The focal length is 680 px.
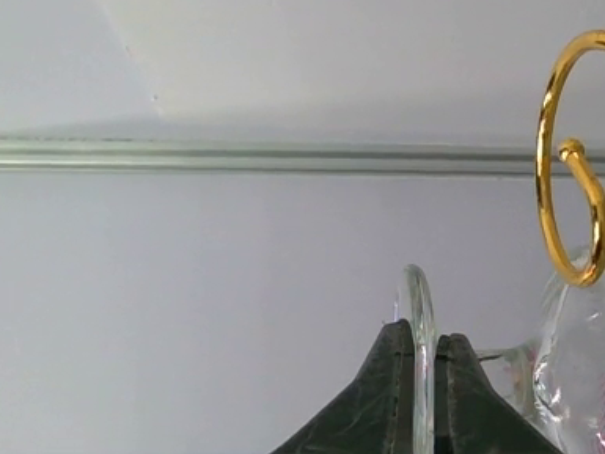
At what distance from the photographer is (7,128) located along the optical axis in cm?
82.4

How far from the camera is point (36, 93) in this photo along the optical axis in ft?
2.459

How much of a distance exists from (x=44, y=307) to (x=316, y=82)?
396 mm

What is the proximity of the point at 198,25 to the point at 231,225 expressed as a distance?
27.6 centimetres

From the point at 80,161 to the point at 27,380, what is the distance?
251 mm

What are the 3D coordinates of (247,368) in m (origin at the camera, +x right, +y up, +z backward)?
(-0.059, -0.160, -0.785)

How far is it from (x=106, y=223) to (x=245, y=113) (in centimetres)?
21.6

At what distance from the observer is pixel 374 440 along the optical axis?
0.082 m

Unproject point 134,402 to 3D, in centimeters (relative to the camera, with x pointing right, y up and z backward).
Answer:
(-17.8, -19.3, -78.0)

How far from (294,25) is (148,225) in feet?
1.104

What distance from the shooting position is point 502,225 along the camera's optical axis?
32.23 inches

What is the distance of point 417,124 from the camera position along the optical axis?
2.517 ft

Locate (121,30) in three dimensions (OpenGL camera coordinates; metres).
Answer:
(-0.150, 0.168, -0.635)

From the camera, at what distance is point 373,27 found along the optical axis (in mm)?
599

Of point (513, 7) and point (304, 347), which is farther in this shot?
point (304, 347)

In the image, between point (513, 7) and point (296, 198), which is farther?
point (296, 198)

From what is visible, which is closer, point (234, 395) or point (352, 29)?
point (352, 29)

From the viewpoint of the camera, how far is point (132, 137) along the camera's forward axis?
834 millimetres

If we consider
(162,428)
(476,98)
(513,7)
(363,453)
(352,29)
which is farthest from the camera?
(162,428)

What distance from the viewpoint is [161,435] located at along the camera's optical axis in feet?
2.520

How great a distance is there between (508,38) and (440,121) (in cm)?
16.7

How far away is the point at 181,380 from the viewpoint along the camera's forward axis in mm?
785

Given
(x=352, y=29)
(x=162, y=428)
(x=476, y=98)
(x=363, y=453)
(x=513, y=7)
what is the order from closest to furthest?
1. (x=363, y=453)
2. (x=513, y=7)
3. (x=352, y=29)
4. (x=476, y=98)
5. (x=162, y=428)
